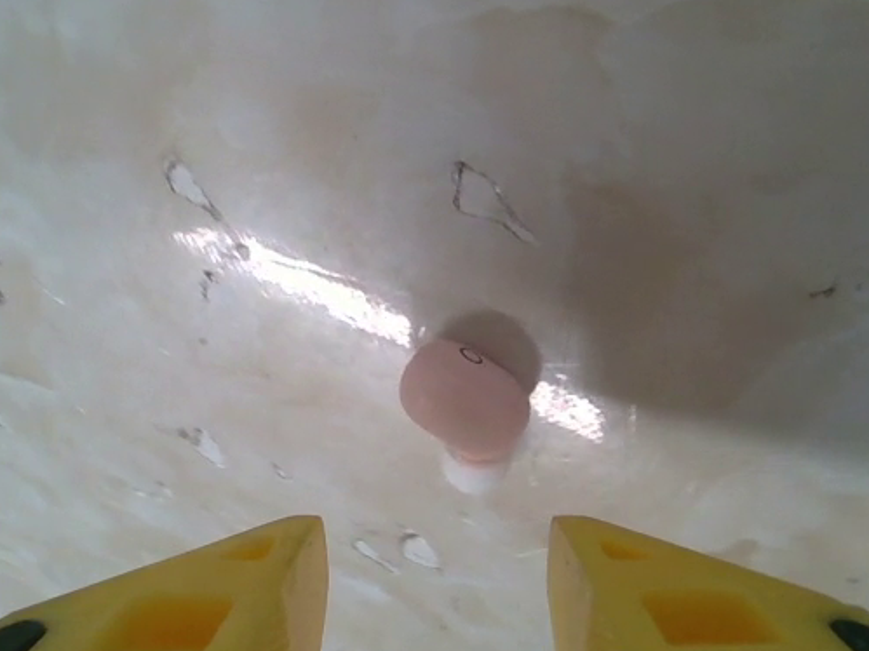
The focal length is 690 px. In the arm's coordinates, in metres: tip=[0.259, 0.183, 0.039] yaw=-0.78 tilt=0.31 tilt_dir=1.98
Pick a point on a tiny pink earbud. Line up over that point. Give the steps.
Tiny pink earbud: at (458, 395)
Going straight down, the gripper lands at: (474, 465)
Offset right in the image ≈ -0.003 m
Offset up in the image ≈ 0.013 m
Image right, in the arm's axes = (cos(yaw), sin(yaw)) = (cos(-0.78), sin(-0.78)) = (0.711, -0.703)
Image up, in the arm's axes = (-sin(yaw), cos(yaw)) = (0.703, 0.711)
Move = offset right · image right + offset up · image up = -0.003 · (0.711, -0.703) + 0.013 · (0.703, 0.711) = (0.007, 0.011) m
Goal = tip + move = (0.259, 0.183) + (0.007, 0.011) = (0.266, 0.194) m
Length of the move = √(0.007² + 0.011²) = 0.013 m
Lined up to begin with (within 0.02 m)? 0.013 < 0.02, so yes
